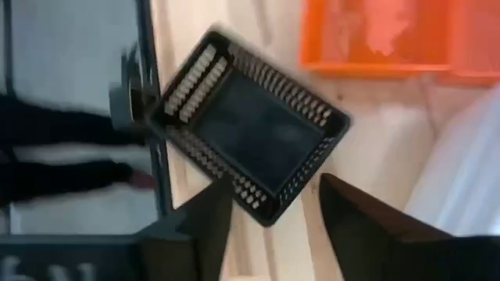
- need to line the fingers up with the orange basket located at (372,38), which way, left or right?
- right
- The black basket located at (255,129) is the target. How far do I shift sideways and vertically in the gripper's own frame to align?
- left: 0.5 cm, then down: 3.1 cm
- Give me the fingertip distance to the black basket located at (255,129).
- 17.6 cm
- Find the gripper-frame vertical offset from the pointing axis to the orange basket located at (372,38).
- up: 6.4 cm
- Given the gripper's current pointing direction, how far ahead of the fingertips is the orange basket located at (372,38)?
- 18.1 cm
